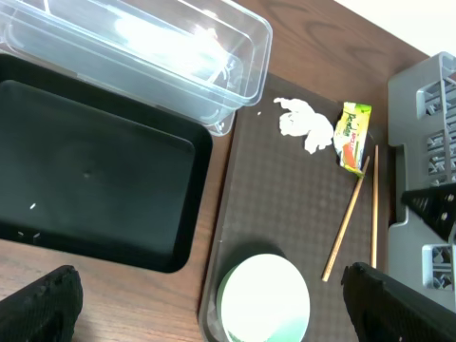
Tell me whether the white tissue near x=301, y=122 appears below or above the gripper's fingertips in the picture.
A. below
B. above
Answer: B
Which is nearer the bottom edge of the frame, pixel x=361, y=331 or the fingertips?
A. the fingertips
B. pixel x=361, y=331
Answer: B
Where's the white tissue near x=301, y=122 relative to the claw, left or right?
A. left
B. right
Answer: B
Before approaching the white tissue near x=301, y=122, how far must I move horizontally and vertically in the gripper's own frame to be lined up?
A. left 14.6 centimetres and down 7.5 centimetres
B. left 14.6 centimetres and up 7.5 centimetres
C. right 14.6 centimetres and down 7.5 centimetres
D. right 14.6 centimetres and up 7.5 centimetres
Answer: C
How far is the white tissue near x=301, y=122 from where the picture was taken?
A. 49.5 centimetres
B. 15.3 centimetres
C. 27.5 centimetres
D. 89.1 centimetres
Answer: A
